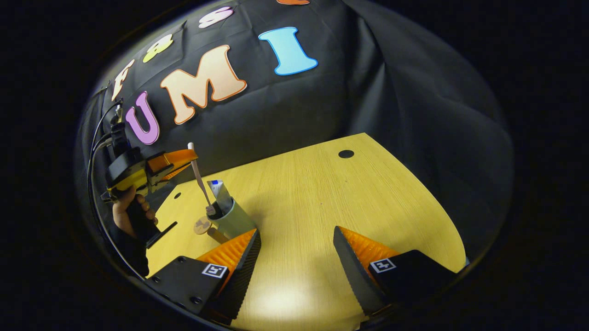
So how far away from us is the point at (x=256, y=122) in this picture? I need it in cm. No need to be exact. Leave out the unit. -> 54
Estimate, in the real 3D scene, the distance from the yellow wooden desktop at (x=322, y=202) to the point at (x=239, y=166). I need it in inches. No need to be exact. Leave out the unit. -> 19
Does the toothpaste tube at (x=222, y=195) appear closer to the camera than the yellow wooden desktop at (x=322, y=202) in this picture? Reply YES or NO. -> YES
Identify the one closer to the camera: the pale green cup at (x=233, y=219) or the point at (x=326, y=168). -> pale green cup at (x=233, y=219)
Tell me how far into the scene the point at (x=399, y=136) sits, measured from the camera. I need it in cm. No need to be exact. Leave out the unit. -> 59
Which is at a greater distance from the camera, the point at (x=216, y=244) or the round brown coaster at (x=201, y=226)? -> round brown coaster at (x=201, y=226)
